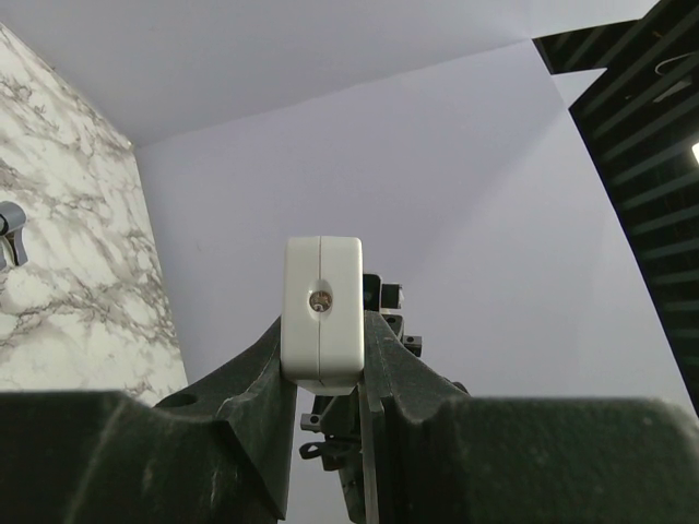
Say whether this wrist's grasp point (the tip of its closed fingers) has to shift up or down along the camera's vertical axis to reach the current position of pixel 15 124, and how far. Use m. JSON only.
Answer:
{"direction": "up", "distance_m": 0.194}

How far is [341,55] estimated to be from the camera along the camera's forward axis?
2.769ft

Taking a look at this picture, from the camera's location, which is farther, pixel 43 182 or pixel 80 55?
pixel 80 55

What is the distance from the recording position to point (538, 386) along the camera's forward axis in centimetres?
83.0

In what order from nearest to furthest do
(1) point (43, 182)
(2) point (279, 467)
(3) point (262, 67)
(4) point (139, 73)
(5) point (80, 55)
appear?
(2) point (279, 467) → (1) point (43, 182) → (5) point (80, 55) → (4) point (139, 73) → (3) point (262, 67)

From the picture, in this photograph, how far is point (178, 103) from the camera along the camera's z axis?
0.835 metres

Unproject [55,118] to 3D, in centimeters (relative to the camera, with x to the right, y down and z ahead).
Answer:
(-43.3, -21.7, 61.6)

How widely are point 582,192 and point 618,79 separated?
6.213ft

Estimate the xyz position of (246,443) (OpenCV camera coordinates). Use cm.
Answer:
(-1.7, 2.9, 6.9)

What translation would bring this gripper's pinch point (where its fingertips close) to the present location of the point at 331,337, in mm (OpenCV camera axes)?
(2, -3, -52)

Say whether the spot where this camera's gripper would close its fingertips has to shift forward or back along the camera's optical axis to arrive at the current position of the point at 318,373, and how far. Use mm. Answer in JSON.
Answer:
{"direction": "back", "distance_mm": 52}

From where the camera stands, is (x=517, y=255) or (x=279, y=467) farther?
(x=517, y=255)

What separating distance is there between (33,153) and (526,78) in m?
0.933

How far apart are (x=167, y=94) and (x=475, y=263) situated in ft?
2.244

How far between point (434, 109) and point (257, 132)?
1.292ft

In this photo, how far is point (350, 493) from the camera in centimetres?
39.5

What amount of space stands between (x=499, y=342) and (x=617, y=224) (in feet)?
1.146

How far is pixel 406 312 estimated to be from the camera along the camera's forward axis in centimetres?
86.0

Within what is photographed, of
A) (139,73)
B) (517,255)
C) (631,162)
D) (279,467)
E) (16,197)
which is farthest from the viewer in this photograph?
(631,162)

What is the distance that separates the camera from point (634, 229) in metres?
2.542

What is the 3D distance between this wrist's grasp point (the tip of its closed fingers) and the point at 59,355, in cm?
46.2

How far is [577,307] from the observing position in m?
0.847

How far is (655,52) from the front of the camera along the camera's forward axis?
2.015 m

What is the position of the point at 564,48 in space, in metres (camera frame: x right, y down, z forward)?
(1.284, -1.327, 2.565)

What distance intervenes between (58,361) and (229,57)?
1.868 feet

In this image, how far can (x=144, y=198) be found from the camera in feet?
2.896

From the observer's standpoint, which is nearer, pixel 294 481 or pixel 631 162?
pixel 294 481
